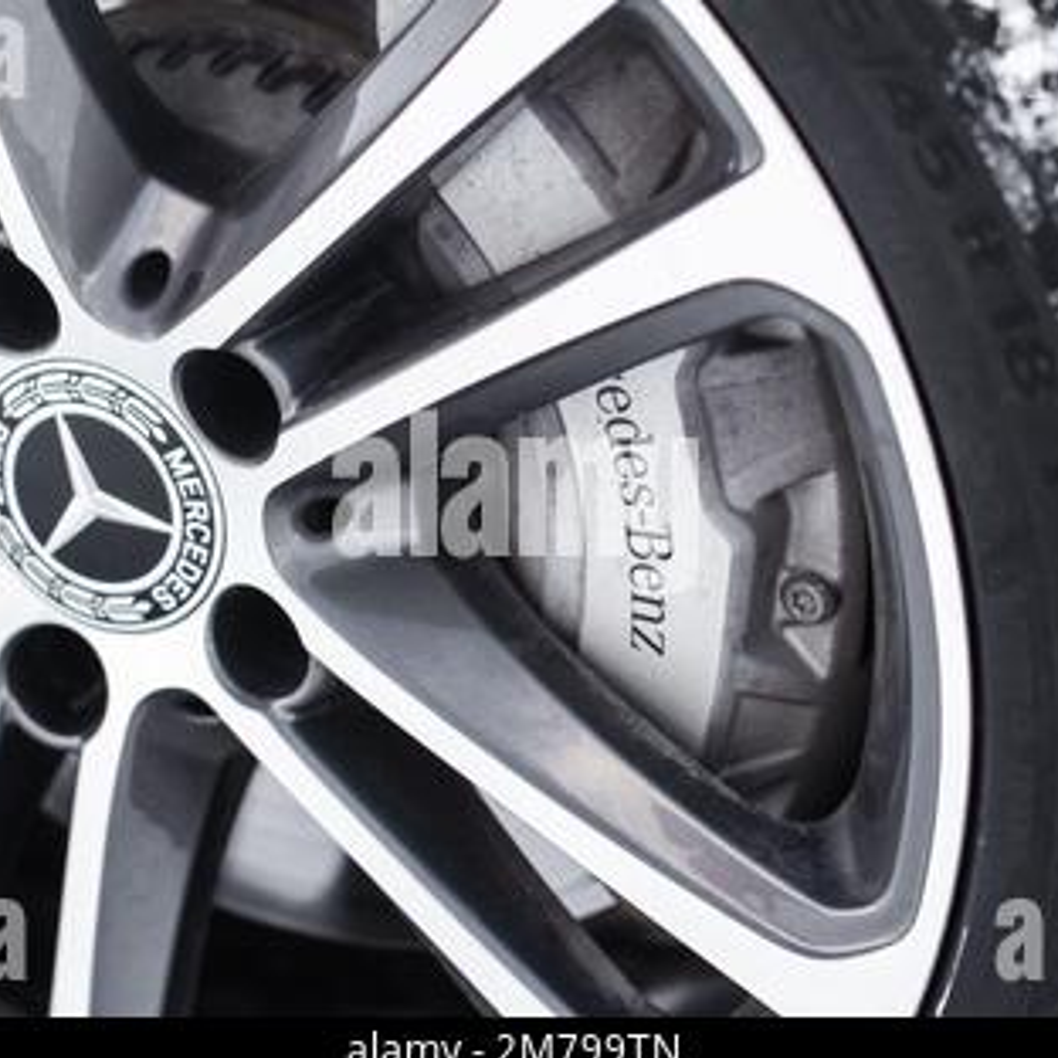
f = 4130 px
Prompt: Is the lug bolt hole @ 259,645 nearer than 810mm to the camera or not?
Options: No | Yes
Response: No

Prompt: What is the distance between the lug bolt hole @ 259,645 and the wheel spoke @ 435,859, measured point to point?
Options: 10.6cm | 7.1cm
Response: 7.1cm

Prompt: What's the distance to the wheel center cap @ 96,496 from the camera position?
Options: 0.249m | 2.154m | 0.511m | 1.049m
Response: 1.049m

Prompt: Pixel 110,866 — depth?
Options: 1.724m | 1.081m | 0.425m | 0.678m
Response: 1.081m

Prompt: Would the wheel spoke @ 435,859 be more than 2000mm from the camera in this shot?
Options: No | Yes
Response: No

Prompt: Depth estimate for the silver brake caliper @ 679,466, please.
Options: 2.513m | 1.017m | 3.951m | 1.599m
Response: 1.017m

